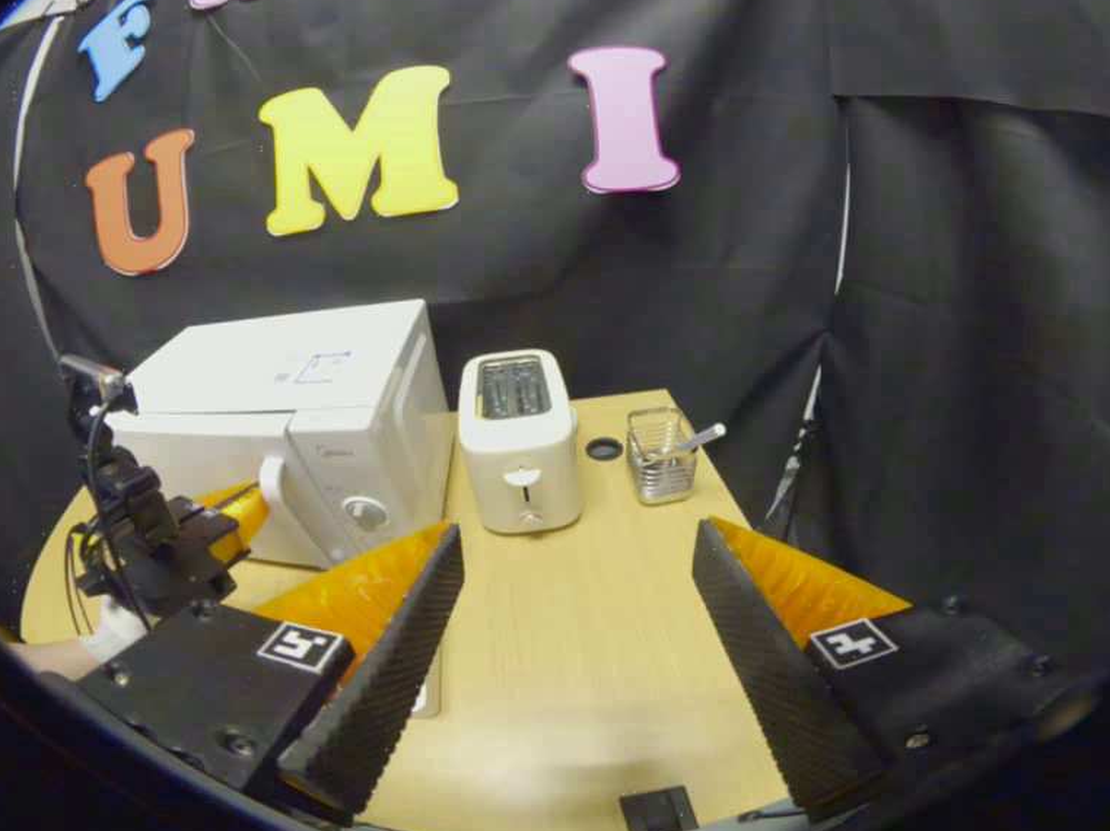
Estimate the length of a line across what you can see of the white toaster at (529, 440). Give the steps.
Physical size: about 12.3 cm
Endpoints: (458, 443), (573, 439)
Size in pixels = sqrt((573 - 458)^2 + (443 - 439)^2) = 115 px
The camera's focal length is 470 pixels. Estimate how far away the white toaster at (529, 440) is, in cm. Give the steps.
Depth = focal length * physical size / size in pixels = 470 * 12.3 / 115 = 50.3 cm
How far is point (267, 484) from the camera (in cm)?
33.7
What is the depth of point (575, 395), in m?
0.92
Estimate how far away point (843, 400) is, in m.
0.85
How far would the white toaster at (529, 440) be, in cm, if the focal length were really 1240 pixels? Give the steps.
Depth = focal length * physical size / size in pixels = 1240 * 12.3 / 115 = 132.6 cm
